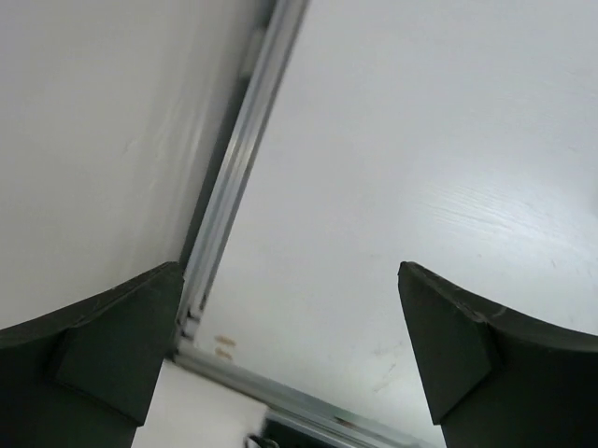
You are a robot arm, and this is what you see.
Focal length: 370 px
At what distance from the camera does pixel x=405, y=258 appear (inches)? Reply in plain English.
Around 19.1 inches.
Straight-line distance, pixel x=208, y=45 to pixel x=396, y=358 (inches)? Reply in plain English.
~18.7 inches
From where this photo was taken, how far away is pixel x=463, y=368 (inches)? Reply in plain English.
Somewhere near 3.5 inches.
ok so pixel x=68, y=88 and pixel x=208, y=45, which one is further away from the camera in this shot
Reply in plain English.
Pixel x=208, y=45 is further.
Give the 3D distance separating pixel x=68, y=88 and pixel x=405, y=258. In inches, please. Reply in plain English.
They're about 15.9 inches apart.
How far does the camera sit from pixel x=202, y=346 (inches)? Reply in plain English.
Approximately 20.5 inches.
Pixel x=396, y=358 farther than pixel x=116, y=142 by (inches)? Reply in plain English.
5.3 inches, approximately.
